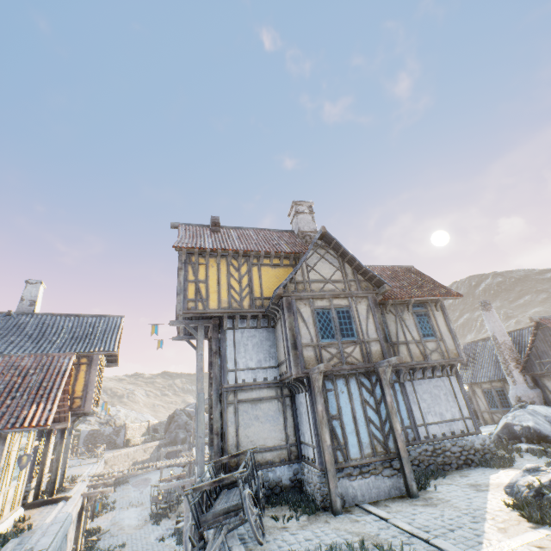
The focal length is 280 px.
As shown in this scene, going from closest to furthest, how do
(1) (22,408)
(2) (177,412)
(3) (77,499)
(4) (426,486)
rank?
1. (4) (426,486)
2. (1) (22,408)
3. (3) (77,499)
4. (2) (177,412)

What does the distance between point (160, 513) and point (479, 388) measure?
82.8 feet

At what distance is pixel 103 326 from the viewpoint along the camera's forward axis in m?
18.1

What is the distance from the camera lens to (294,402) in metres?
11.7

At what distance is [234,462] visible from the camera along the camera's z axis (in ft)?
33.4

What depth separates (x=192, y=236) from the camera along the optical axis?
14367 millimetres

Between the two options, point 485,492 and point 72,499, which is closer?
point 485,492

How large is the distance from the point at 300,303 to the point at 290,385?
130 inches

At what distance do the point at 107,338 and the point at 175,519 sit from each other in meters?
13.7

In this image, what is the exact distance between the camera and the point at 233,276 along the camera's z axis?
12828 millimetres

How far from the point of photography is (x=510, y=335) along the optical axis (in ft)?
66.2

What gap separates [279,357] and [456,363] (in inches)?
326

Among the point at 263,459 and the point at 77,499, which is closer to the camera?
the point at 263,459

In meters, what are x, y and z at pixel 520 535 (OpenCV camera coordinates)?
(5.22, 5.55, 5.87)

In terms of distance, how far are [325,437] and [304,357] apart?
262 centimetres

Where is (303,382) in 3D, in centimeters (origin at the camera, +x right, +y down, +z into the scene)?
(104, 398, 1024)

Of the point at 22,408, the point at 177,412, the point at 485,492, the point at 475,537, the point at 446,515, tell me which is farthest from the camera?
the point at 177,412

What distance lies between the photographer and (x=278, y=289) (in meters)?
10.6

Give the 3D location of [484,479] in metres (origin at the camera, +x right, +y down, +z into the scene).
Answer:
(7.23, 7.05, 9.54)

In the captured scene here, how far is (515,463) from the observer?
10820 millimetres

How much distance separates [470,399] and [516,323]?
77.7 metres

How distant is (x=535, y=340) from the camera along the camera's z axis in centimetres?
1644

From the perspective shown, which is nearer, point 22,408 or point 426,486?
point 426,486
